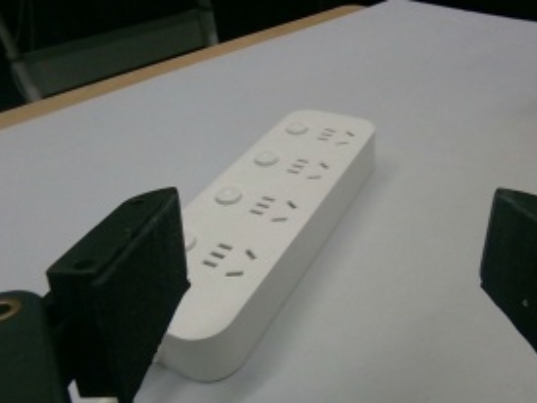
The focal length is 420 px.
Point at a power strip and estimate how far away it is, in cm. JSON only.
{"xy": [261, 219], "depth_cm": 22.5}
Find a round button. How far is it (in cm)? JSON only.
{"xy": [228, 195], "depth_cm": 23.9}
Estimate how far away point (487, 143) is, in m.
0.33
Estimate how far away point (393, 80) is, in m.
0.43
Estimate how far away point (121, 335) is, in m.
0.08
